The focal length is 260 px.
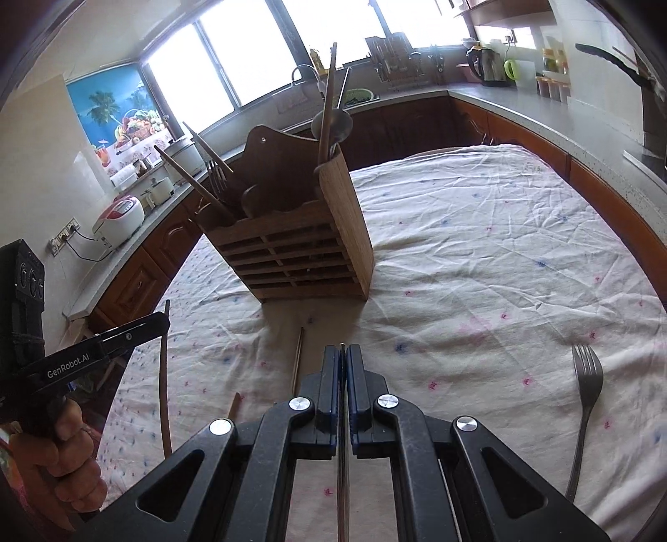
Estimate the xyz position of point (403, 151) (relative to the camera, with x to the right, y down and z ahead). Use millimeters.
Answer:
(330, -677, 1136)

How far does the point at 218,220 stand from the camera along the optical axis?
22.6 cm

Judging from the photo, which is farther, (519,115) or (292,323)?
(519,115)

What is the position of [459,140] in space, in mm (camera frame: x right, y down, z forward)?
(575, -691, 980)

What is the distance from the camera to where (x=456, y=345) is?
0.174 meters

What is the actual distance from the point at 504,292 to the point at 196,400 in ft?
1.019

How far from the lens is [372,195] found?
14.57 inches

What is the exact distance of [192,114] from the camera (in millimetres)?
1538

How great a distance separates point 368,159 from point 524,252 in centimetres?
119.4

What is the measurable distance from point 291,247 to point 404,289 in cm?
10.7

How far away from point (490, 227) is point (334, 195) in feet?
0.588

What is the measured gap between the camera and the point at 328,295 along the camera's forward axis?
0.813 feet

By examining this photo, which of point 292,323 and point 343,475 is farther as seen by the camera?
point 292,323

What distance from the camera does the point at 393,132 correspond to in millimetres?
1071

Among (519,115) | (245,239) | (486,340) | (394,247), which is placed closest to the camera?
(486,340)

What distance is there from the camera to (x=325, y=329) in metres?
0.228

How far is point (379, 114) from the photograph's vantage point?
3.323ft
